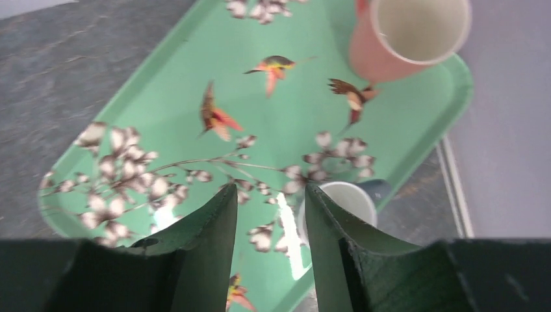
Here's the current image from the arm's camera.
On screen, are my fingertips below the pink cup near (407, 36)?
Yes.
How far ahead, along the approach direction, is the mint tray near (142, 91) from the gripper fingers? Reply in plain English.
The mint tray near (142, 91) lies ahead of the gripper tips, along the gripper axis, by 18.0 centimetres.
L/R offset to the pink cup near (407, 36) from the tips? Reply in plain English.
Measured sideways from the fingers, the position of the pink cup near (407, 36) is 14.0 centimetres right.
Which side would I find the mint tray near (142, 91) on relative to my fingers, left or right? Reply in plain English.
With respect to the fingers, the mint tray near (142, 91) is located on the left.
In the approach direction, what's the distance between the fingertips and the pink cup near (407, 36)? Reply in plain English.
For the fingertips to be even with the pink cup near (407, 36), the arm must advance 20.2 centimetres.
